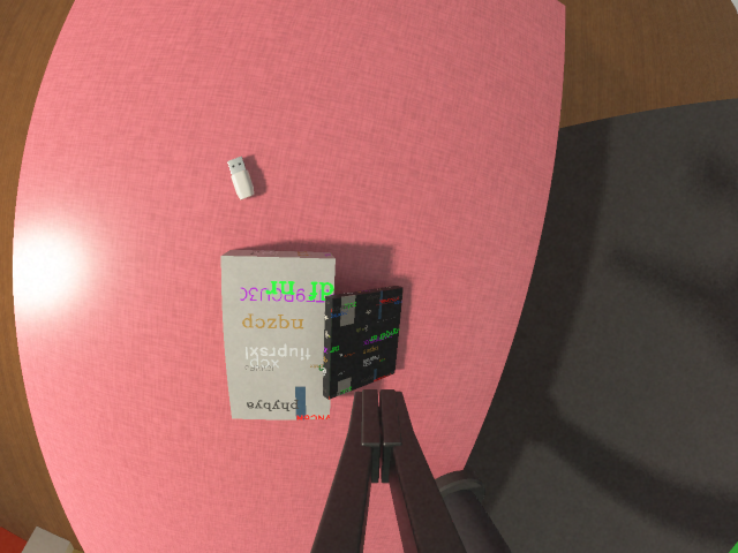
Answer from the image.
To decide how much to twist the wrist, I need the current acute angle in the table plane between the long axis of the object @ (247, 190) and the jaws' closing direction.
About 71 deg
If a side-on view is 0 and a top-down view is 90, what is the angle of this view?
About 73 deg
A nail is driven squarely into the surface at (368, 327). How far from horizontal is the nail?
About 58 deg
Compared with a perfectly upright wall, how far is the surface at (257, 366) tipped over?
About 90 deg
